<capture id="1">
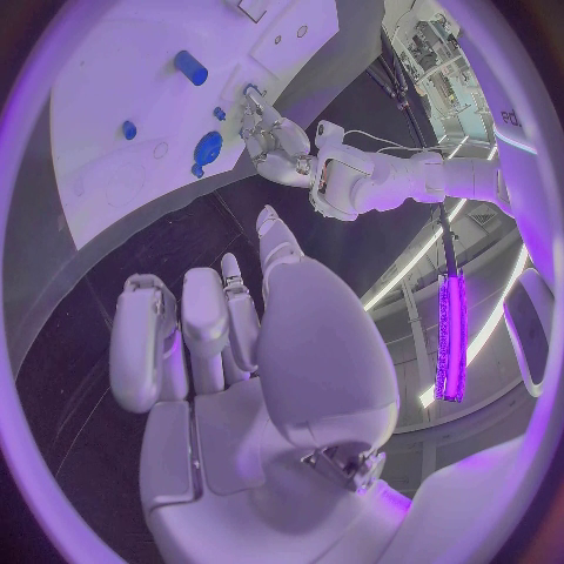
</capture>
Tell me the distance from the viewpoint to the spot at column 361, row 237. 41.5 in
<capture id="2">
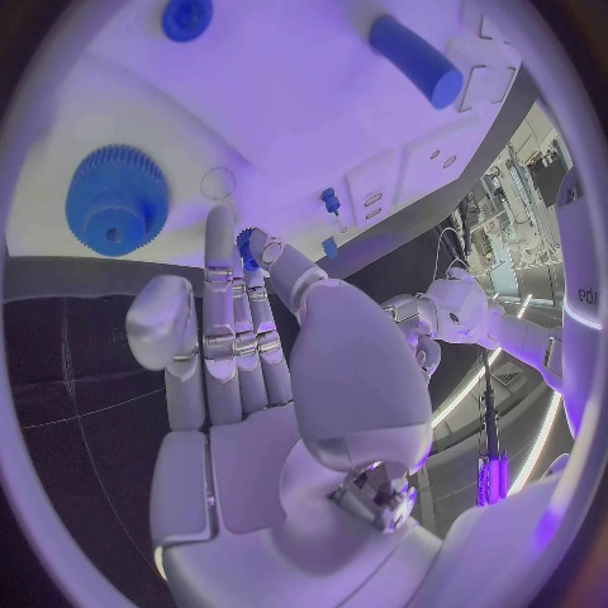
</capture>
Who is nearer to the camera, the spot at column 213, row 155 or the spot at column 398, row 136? the spot at column 213, row 155
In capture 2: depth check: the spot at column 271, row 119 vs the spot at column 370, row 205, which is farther the spot at column 370, row 205
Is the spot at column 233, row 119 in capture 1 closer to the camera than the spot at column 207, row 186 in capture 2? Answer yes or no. no
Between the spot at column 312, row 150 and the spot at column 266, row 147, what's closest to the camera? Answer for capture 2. the spot at column 266, row 147
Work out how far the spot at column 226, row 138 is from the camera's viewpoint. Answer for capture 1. 10.4 in
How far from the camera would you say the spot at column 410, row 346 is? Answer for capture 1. 78.3 in
